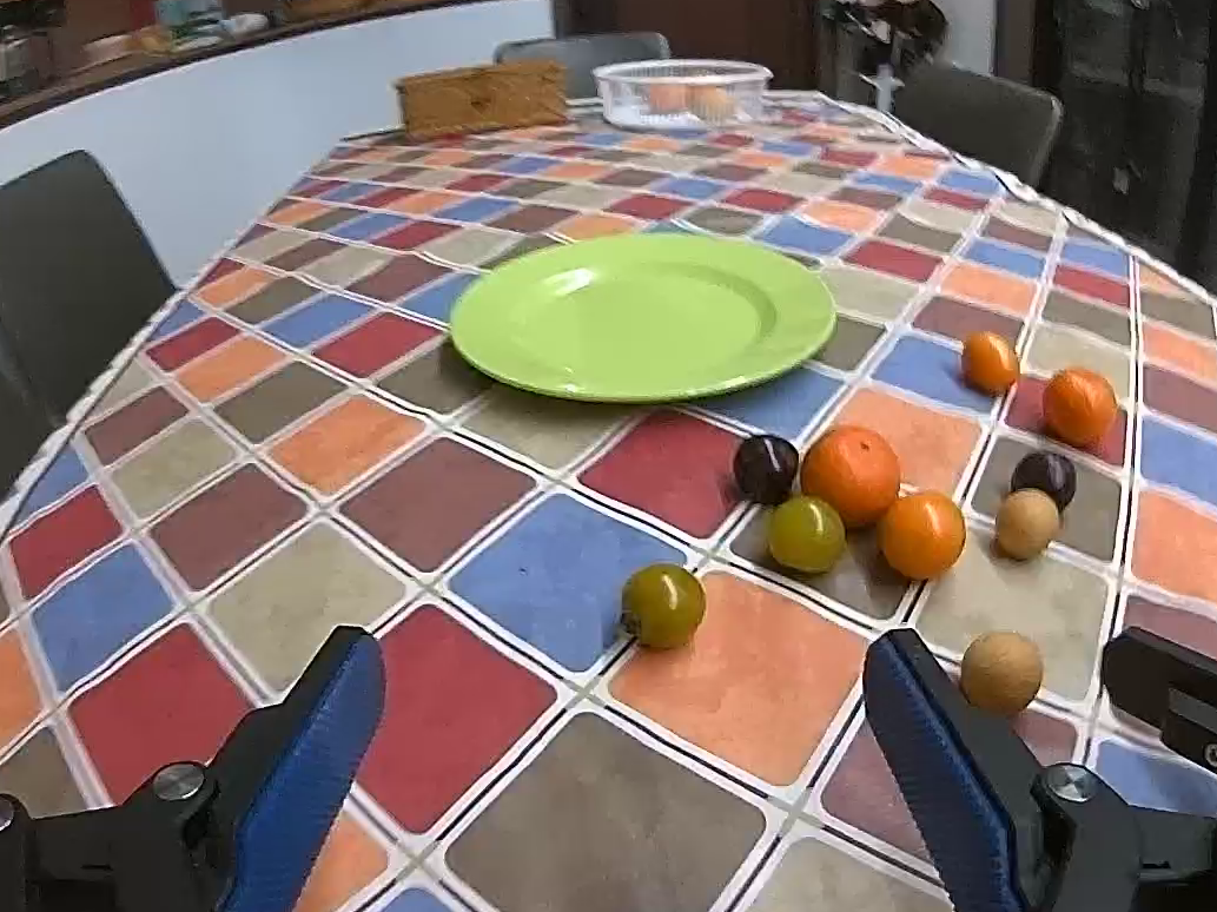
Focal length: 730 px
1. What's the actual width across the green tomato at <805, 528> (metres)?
about 0.029m
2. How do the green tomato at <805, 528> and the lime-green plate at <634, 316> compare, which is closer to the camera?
the green tomato
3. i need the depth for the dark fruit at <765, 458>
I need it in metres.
about 0.284m
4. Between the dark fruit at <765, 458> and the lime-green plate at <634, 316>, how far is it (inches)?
about 6.9in
